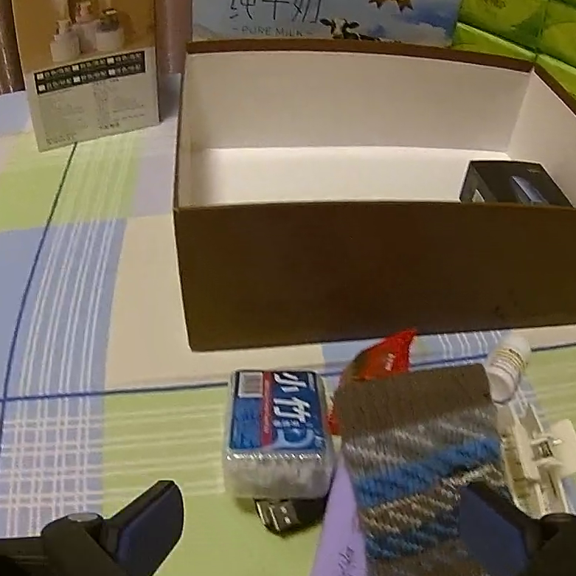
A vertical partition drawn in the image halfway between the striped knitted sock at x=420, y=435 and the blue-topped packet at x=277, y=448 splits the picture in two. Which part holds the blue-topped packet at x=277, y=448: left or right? Left.
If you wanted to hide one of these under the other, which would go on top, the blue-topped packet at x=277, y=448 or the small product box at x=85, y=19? The small product box.
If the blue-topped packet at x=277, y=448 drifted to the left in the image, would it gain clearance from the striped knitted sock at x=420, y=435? Yes.
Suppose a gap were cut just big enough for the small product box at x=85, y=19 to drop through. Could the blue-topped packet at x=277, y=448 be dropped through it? Yes.
